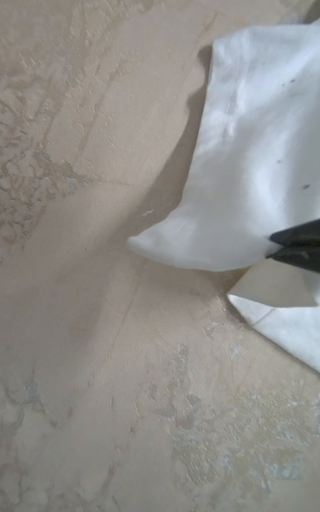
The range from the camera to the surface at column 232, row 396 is 18.1 cm.
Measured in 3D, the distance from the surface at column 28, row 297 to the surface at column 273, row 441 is 19.4 cm.
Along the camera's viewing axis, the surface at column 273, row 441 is 18.4 cm out.
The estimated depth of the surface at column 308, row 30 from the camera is 16.4 cm.
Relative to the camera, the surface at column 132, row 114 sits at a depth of 16.8 cm.
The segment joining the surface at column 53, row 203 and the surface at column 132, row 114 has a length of 8.3 cm.
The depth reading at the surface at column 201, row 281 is 17.6 cm.
